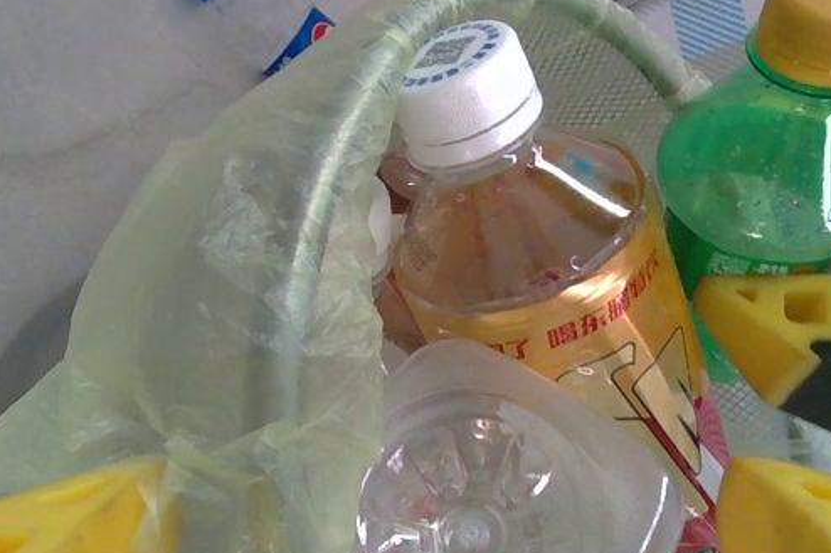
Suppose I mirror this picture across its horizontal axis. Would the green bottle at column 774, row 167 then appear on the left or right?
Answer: Right
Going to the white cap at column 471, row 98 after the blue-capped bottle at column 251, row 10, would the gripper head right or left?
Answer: Right
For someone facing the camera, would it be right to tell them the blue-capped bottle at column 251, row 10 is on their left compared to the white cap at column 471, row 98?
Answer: No
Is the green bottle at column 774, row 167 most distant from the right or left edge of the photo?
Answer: Left
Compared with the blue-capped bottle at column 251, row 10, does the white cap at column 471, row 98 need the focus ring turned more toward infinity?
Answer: No
